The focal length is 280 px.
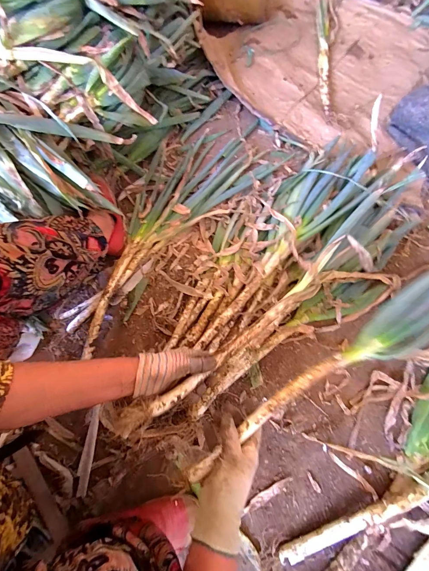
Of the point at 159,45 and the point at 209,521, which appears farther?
the point at 159,45

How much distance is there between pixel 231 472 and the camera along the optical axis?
36.3cm

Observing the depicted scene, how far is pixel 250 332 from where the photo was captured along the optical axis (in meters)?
0.534

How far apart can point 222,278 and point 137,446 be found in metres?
0.415

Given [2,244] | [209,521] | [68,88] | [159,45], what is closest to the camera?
[209,521]

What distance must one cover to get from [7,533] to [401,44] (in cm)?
176.1

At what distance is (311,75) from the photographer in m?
0.996

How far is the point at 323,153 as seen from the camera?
2.492ft

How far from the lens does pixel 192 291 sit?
68.5 centimetres

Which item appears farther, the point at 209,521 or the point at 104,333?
the point at 104,333

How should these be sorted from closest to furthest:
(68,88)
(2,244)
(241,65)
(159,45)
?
(2,244) < (68,88) < (159,45) < (241,65)

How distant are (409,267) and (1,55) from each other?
1.049m

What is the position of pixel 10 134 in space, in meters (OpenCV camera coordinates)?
(-0.423, -0.315, 0.572)

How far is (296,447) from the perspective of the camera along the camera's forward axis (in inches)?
23.23

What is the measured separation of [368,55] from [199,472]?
1.458 meters

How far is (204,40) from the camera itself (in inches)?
33.43

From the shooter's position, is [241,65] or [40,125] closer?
[40,125]

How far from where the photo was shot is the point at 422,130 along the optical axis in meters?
0.809

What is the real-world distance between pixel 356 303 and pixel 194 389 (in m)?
0.460

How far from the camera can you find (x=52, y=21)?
54.9 cm

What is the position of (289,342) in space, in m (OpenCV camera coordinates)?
(0.180, 0.137, 0.663)

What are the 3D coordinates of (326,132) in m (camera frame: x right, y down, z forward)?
(0.365, -0.499, 0.877)

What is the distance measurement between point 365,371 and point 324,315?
150mm
